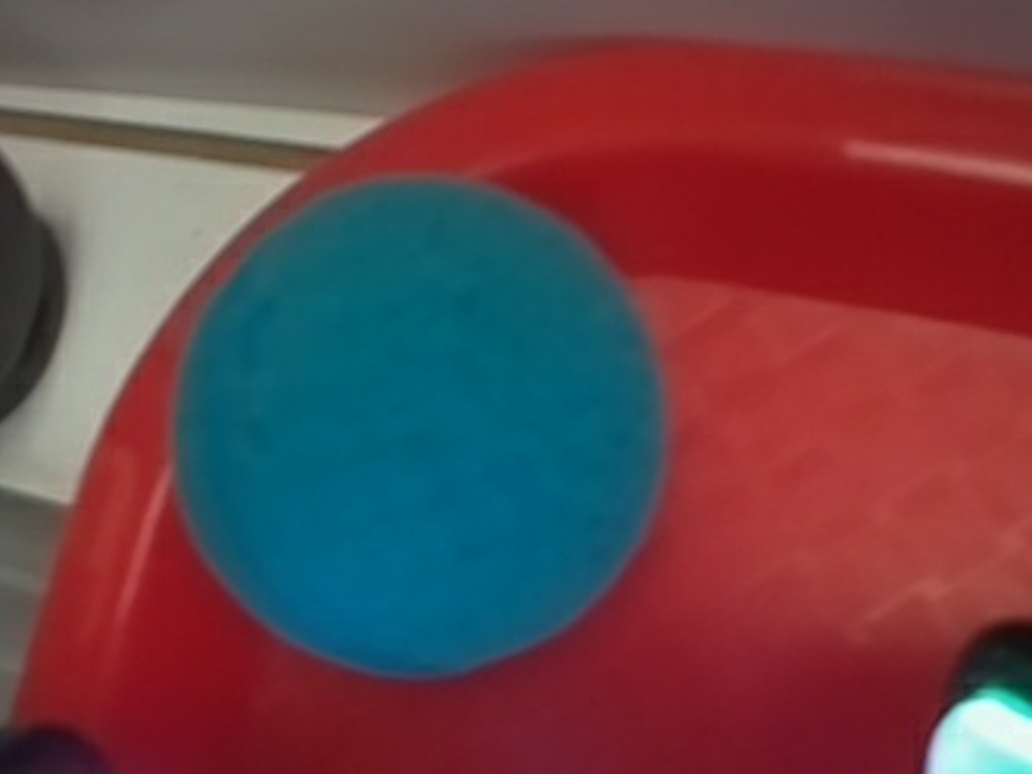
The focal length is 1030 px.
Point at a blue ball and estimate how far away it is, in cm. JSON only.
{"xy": [425, 432], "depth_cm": 8.5}
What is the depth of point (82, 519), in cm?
10.7
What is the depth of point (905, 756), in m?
0.098
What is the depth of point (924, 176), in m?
0.100
